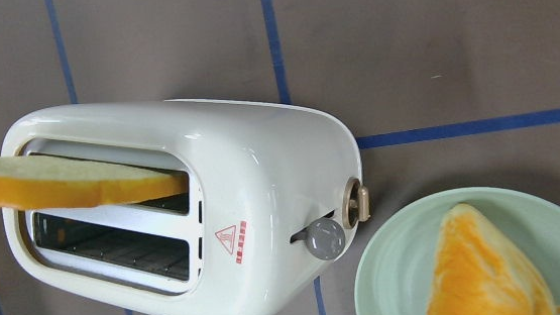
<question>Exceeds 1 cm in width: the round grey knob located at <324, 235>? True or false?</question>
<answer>True</answer>
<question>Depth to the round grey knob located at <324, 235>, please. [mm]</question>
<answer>262</answer>
